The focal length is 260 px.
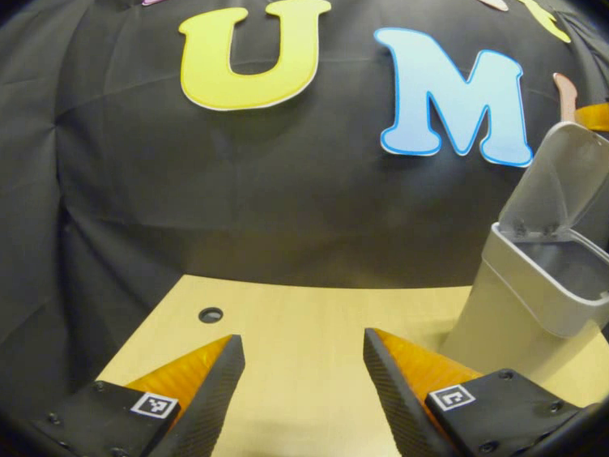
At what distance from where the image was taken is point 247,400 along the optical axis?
11.53 inches

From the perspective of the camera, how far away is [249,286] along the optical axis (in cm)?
59.5

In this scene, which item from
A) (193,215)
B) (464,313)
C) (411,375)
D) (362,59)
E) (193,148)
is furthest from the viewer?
(193,215)

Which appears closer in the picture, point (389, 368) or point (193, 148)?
point (389, 368)

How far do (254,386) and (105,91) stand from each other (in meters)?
0.83

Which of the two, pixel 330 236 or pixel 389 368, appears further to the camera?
pixel 330 236

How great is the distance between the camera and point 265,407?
0.28 metres

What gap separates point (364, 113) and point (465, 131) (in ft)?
0.72

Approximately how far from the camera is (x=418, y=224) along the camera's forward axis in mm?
515

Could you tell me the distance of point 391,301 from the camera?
54.3 cm

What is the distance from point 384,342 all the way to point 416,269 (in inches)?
19.42

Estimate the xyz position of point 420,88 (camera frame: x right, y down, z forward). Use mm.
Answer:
(236, -314, 403)

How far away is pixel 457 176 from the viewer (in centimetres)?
46.0

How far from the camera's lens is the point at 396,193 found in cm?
49.3

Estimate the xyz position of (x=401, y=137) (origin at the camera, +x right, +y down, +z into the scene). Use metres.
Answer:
(0.188, -0.198, 0.441)

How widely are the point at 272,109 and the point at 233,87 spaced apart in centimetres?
10.5

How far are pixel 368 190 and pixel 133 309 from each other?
0.86m

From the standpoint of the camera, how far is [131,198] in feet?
1.79

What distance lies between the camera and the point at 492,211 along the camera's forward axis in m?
0.47

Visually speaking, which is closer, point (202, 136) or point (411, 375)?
point (411, 375)

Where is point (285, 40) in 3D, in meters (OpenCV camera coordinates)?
(-0.037, -0.449, 0.402)

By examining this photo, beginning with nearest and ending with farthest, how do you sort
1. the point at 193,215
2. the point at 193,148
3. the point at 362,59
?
the point at 362,59 → the point at 193,148 → the point at 193,215

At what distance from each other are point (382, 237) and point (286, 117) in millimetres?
347
